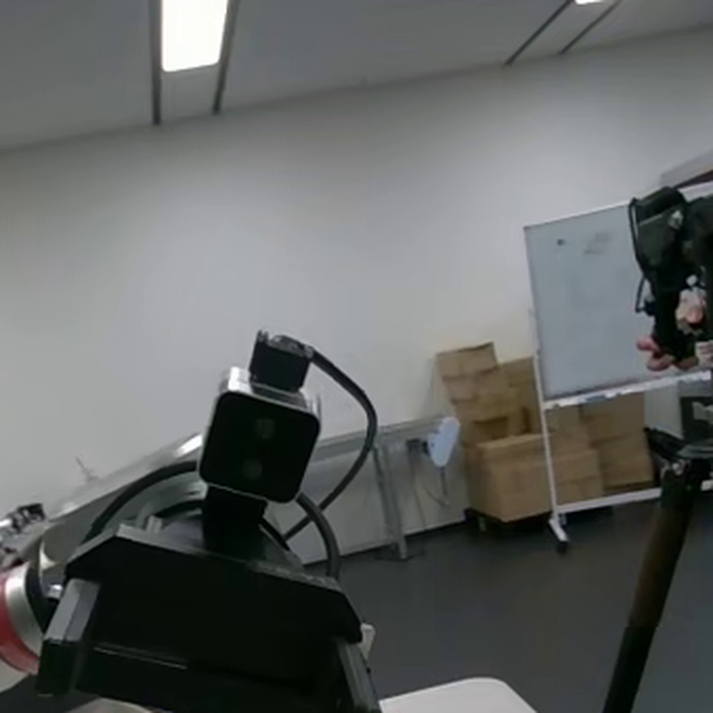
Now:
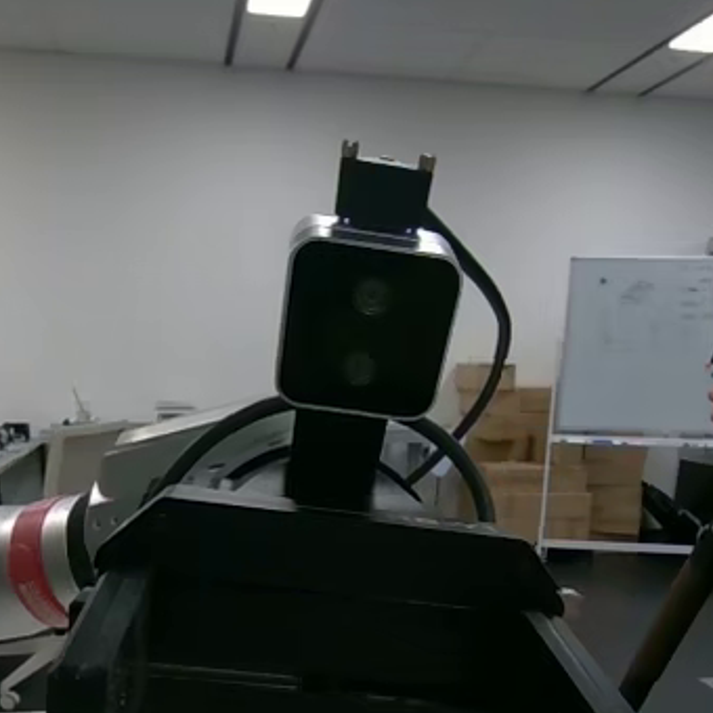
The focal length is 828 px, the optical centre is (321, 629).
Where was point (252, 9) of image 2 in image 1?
[168, 68]
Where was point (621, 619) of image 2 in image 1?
hidden
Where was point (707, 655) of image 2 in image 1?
out of view
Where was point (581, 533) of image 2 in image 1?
[595, 491]
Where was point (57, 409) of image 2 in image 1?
[65, 481]
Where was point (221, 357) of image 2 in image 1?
[208, 400]
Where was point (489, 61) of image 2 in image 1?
[404, 59]
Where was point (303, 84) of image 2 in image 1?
[231, 124]
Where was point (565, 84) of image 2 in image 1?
[483, 63]
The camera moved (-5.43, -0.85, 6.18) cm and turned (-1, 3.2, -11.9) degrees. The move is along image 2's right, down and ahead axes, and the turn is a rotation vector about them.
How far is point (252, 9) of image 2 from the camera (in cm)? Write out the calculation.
Match in image 1: (168, 68)
Lens distortion: too large to triangulate
Depth ≈ 386.2 cm
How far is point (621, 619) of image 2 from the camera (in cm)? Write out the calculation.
Match in image 1: hidden, so can't triangulate
Depth ≈ 402.2 cm
